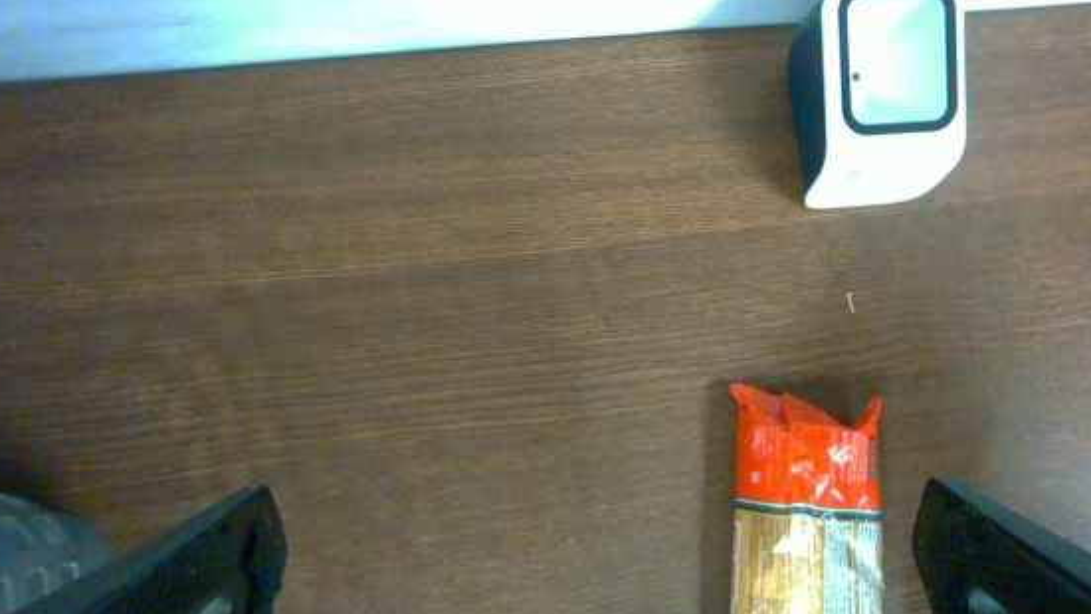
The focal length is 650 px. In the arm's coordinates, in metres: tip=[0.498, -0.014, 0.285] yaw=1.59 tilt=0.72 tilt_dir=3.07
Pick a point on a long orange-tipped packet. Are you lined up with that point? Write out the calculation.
Long orange-tipped packet: pixel (806, 593)
Going straight down, the gripper lands at: (559, 475)
Error right in the image ≈ 0.135 m
Error up in the image ≈ -0.060 m
Image right, in the arm's axes = (cos(yaw), sin(yaw)) = (cos(1.59), sin(1.59)) = (-0.019, 1.000)
Image up, in the arm's axes = (-sin(yaw), cos(yaw)) = (-1.000, -0.019)
Move = error right * image right + error up * image up = 0.135 * (-0.019, 1.000) + (-0.060) * (-1.000, -0.019) = (0.057, 0.136) m
Goal = tip + move = (0.498, -0.014) + (0.057, 0.136) = (0.555, 0.122) m
Distance to move = sqrt(0.057^2 + 0.136^2) = 0.147 m
Lined up (within 0.02 m)? 0.147 >= 0.02, so no
